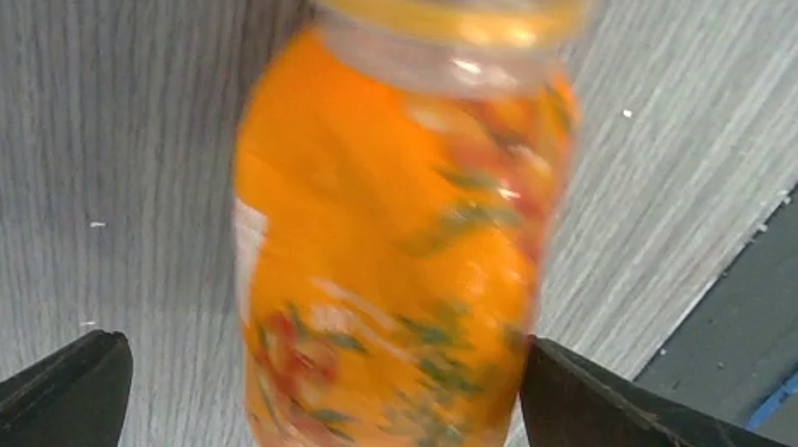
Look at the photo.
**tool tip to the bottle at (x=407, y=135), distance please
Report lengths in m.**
0.063

